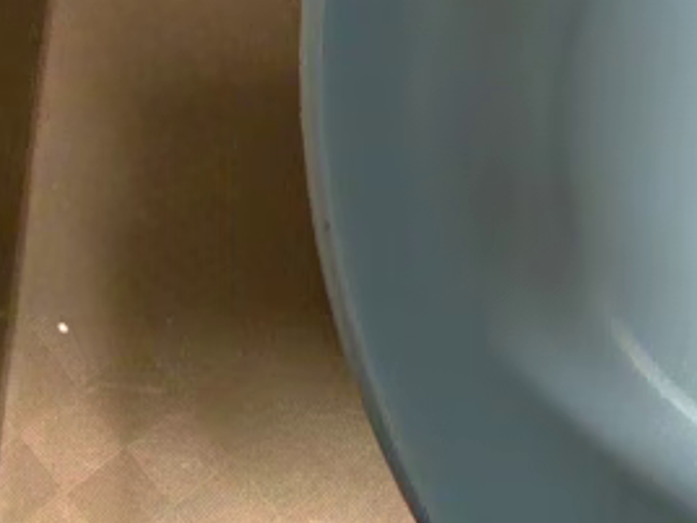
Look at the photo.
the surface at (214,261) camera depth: 0.135 metres
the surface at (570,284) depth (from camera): 0.137 metres
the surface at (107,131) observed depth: 0.133 metres
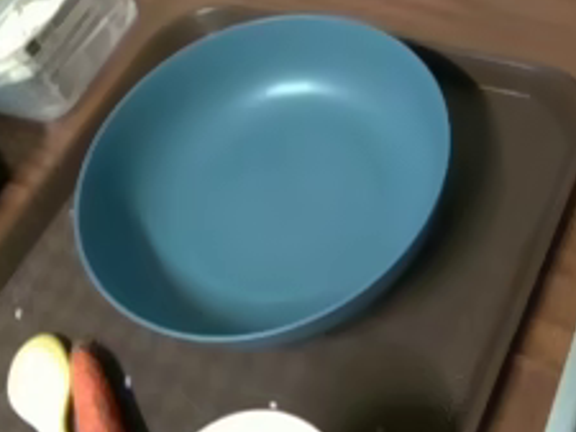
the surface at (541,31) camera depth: 0.485 metres
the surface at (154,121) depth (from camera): 0.492 metres
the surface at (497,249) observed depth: 0.416 metres
